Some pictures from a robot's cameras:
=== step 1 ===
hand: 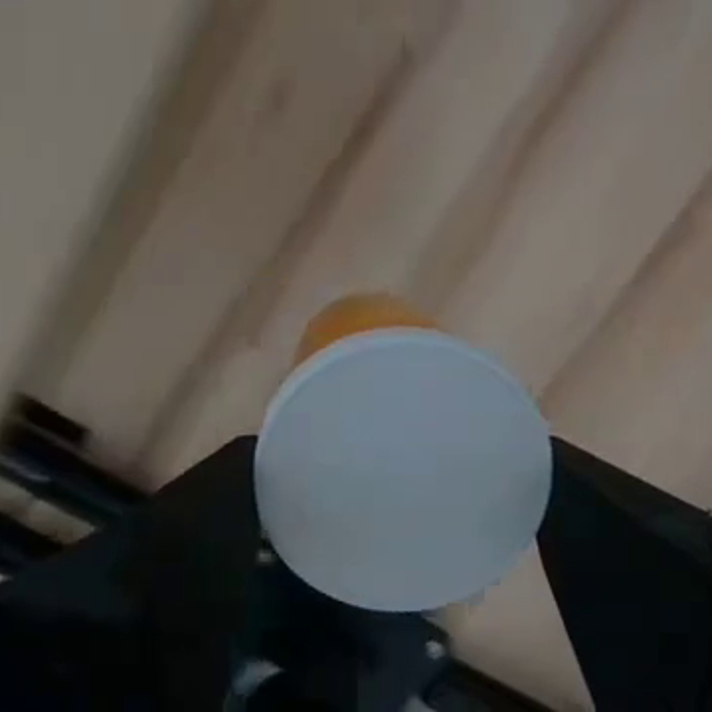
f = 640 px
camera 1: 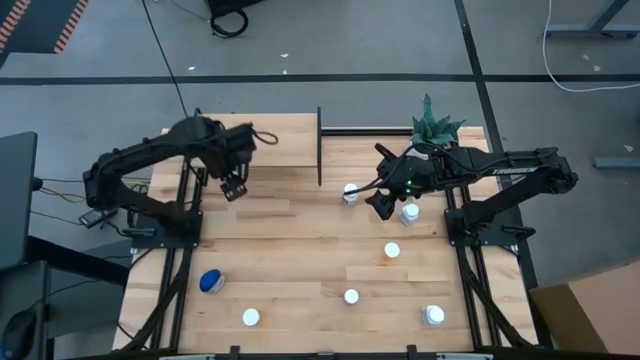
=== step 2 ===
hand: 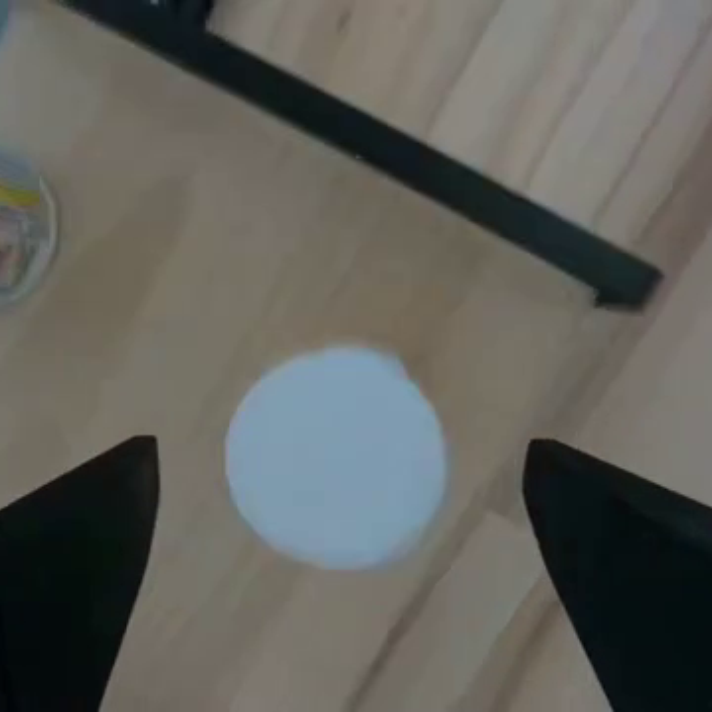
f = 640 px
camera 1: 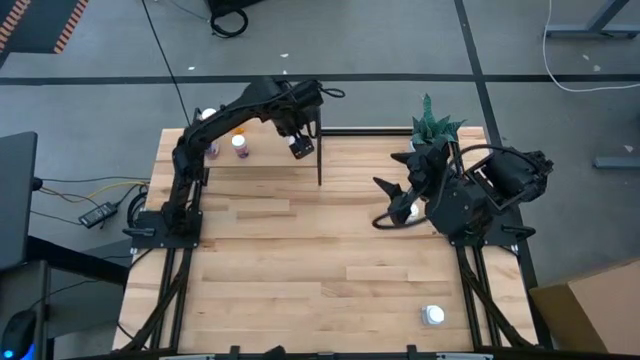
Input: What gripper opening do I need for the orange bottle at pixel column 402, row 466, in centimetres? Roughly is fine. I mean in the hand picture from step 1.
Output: 5
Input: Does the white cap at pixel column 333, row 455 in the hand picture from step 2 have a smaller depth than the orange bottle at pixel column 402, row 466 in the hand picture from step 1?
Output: no
